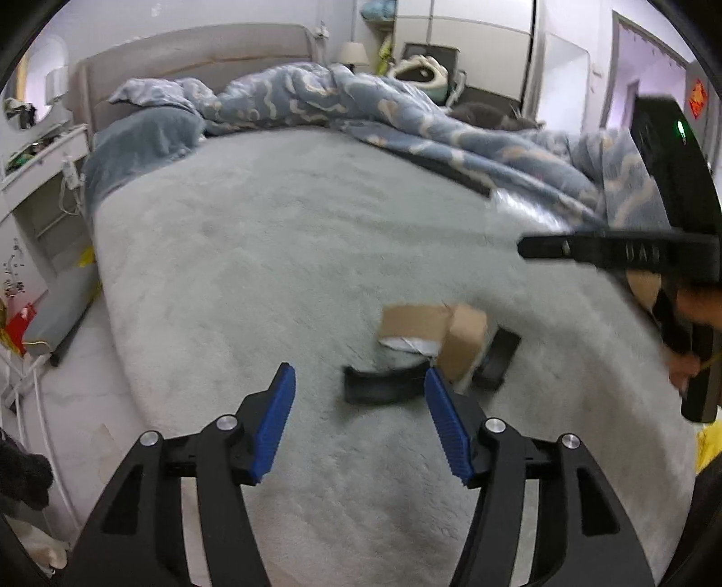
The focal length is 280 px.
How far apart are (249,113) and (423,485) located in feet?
2.996

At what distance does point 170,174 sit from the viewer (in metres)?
0.450

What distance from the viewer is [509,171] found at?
1.150 ft

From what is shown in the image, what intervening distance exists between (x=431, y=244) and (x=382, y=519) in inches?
9.69

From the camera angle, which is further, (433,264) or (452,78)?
(452,78)

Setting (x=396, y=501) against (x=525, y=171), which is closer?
(x=396, y=501)

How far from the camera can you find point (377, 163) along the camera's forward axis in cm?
45.9

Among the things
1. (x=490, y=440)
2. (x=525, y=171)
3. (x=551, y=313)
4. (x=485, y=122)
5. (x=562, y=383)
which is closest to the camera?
(x=490, y=440)

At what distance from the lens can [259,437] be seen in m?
0.069

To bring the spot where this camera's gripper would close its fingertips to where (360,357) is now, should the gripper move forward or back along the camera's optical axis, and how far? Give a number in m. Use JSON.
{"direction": "forward", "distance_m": 0.050}

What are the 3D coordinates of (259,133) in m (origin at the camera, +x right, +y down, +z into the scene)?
(-0.287, -0.476, 0.662)

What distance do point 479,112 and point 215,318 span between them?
0.808 m

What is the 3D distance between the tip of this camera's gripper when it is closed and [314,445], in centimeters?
5.4

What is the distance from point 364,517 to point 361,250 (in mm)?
219

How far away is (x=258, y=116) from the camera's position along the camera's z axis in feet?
2.177

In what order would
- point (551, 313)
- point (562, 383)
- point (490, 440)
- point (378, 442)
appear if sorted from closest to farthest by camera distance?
point (490, 440) → point (378, 442) → point (562, 383) → point (551, 313)

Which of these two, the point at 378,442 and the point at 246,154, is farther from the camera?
the point at 246,154

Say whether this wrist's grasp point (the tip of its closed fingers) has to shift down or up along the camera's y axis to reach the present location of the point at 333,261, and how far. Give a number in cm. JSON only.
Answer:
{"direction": "up", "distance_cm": 6.9}

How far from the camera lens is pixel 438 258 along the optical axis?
25.9cm

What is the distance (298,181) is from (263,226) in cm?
13.6

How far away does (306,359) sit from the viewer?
177 millimetres

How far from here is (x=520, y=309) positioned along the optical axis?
0.706ft

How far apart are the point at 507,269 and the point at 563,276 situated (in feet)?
0.271

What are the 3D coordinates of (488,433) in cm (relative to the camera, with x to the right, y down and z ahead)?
(3.7, 3.9, 6.7)

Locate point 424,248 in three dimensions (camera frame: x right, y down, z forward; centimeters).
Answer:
(6.6, -5.1, 27.0)

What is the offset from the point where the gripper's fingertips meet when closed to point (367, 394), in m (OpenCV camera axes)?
(0.005, 0.020, 0.023)

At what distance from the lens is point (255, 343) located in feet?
0.603
